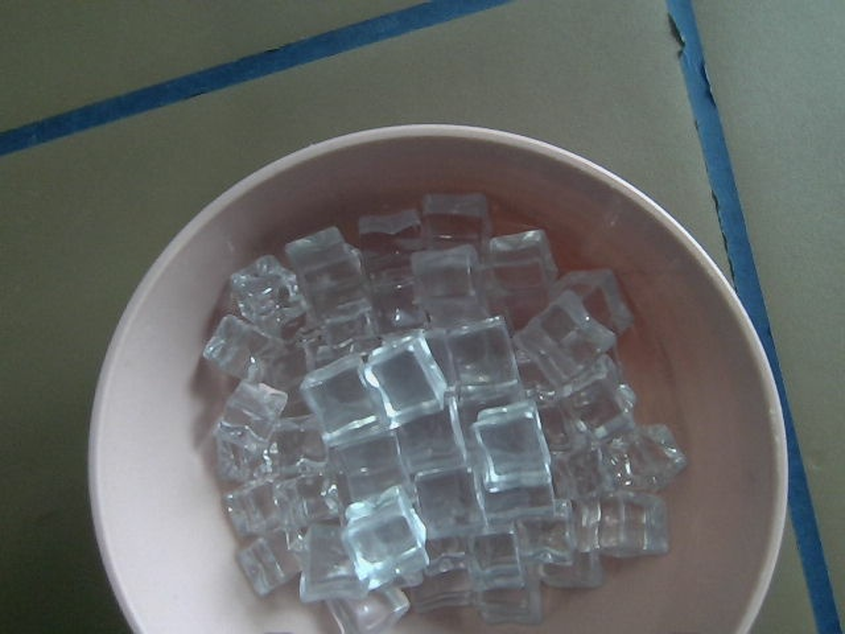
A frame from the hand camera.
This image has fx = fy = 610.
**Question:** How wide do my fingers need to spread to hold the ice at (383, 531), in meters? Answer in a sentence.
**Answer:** The true width of the ice at (383, 531) is 0.027m.

